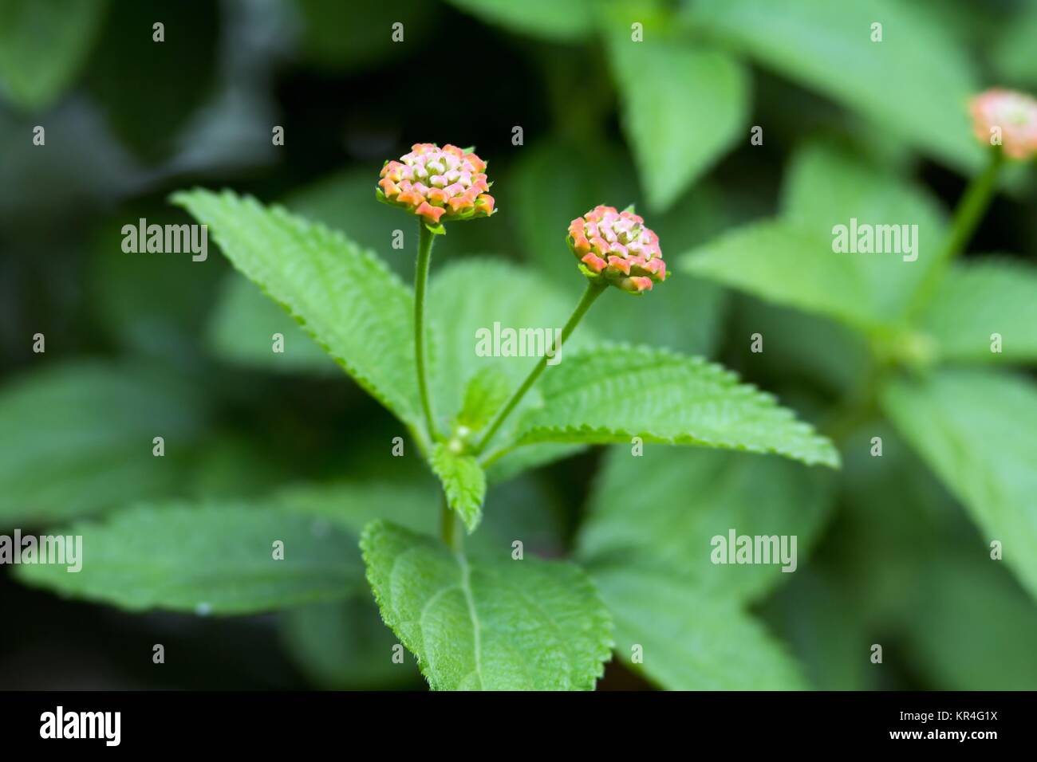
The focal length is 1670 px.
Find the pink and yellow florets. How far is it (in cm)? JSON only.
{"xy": [438, 183], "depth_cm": 30.6}
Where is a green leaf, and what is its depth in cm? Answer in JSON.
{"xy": [206, 559], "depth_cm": 37.5}
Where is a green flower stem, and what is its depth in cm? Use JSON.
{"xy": [420, 320], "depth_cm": 32.0}
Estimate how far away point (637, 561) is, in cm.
39.4
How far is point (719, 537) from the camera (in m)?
0.463
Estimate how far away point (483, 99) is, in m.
0.561
